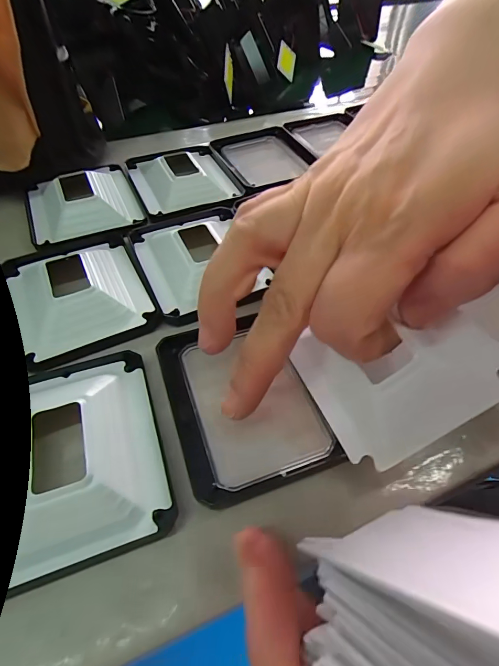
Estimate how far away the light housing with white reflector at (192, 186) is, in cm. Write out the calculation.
Opposite edges: (136, 192), (229, 172)
Physical size ≈ 6.7 cm
Size in the image = √((229 − 136)² + (192 − 172)²) = 95 px
Focal length ≈ 370 px
Depth = focal length × physical size ÷ size in the image = 370 × 6.7 ÷ 95 = 26.1 cm
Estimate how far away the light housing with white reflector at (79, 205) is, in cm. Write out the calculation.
Opposite edges: (28, 219), (135, 194)
Physical size ≈ 7.2 cm
Size in the image = √((135 − 28)² + (219 − 194)²) = 110 px
Depth = focal length × physical size ÷ size in the image = 370 × 7.2 ÷ 110 = 24.2 cm
